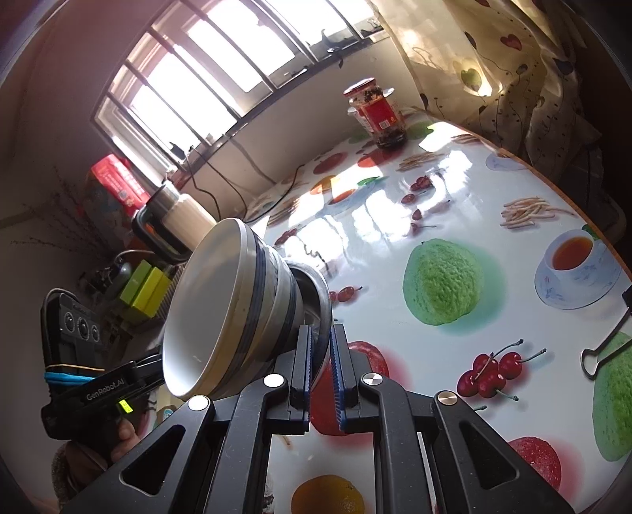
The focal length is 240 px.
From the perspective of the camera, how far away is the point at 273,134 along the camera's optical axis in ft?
2.020

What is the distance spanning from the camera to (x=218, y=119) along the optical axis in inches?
23.63

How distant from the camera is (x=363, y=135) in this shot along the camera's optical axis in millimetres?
536

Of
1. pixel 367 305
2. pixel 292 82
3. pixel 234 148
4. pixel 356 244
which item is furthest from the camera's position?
pixel 234 148

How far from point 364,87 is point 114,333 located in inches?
50.17

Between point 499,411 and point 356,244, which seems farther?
point 356,244

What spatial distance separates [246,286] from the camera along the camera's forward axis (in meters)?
0.095

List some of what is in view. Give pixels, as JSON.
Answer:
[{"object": "binder clip", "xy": [628, 298]}, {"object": "white bowls", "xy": [221, 312]}]

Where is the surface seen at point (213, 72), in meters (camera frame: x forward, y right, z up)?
(0.525, -0.319, 0.612)

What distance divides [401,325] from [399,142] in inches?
13.73

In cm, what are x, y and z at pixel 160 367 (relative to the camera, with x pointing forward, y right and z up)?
(14.2, -11.4, -7.3)

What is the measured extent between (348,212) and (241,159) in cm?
49.8

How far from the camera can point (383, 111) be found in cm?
34.2

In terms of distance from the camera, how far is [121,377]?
108 mm

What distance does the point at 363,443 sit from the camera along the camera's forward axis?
0.139 metres

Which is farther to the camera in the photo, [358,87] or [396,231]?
[358,87]

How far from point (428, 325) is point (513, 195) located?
6.37 inches

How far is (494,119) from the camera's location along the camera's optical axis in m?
0.321
